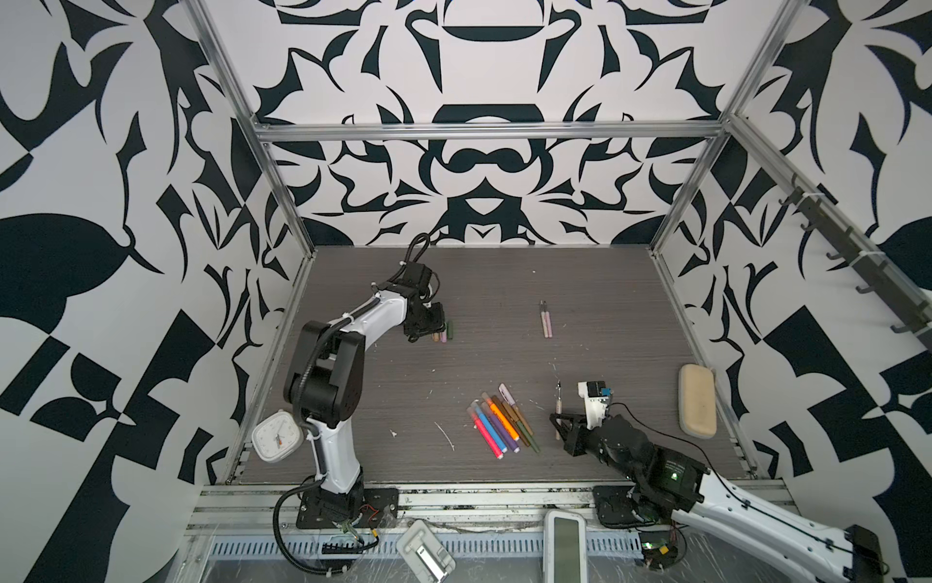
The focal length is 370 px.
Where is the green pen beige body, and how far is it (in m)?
(542, 316), 1.055 m
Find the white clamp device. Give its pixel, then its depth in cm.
(417, 546), 69.0 cm
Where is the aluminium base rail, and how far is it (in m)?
(218, 511), 0.762 m
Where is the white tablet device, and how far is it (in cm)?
(565, 531), 68.9 cm
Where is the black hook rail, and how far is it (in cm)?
(884, 276), 56.0 cm
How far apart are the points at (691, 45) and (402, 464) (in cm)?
112.9
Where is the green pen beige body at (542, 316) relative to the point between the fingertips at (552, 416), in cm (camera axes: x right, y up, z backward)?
2.8, 20.1, -24.2
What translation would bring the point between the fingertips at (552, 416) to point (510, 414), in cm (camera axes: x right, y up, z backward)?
-8.5, -1.5, -5.5
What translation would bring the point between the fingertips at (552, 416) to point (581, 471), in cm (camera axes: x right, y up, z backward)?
6.0, -11.5, 1.3
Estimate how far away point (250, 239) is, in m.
0.96
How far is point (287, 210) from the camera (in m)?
1.12
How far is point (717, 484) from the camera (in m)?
0.57
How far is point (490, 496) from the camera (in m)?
0.77
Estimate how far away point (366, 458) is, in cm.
82.9
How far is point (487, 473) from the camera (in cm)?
80.4
